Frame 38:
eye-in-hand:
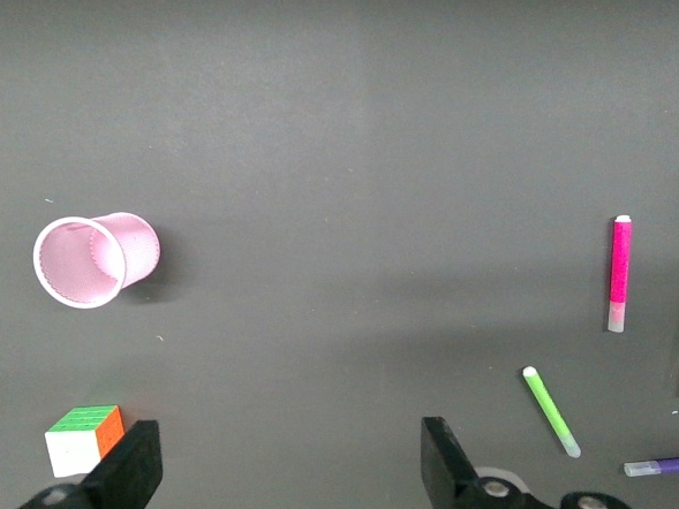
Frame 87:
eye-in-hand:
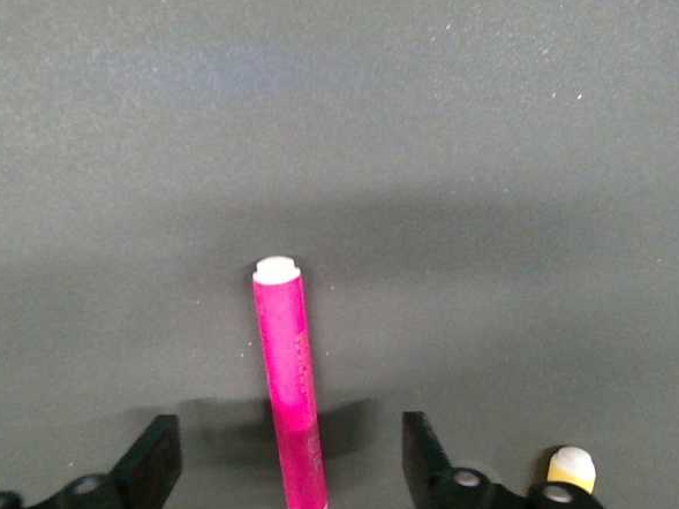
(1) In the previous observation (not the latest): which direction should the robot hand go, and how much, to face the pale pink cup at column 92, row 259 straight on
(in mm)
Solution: Move the gripper 249 millimetres left and 54 millimetres up.
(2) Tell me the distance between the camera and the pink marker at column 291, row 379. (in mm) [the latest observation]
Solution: It's 151 millimetres away.
